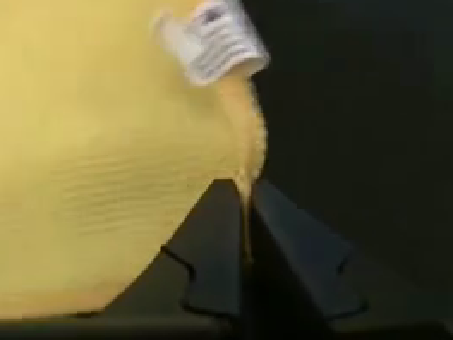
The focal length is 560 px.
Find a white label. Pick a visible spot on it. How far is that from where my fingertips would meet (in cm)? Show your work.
Where the fingertips would meet: at (243, 209), depth ≈ 11.0 cm
White label: at (213, 42), depth ≈ 13.3 cm
Ahead = object depth - fingertip depth = 13.3 - 11.0 = 2.3 cm
Right of the fingertips ≈ -0.5 cm
Down from the fingertips ≈ -3.6 cm
Total distance = √(ahead² + right² + down²) = √(2.3² + (-0.5)² + (-3.6)²) = 4.3 cm
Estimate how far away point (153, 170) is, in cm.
12.9
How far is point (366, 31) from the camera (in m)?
0.164
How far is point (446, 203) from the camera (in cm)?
14.1
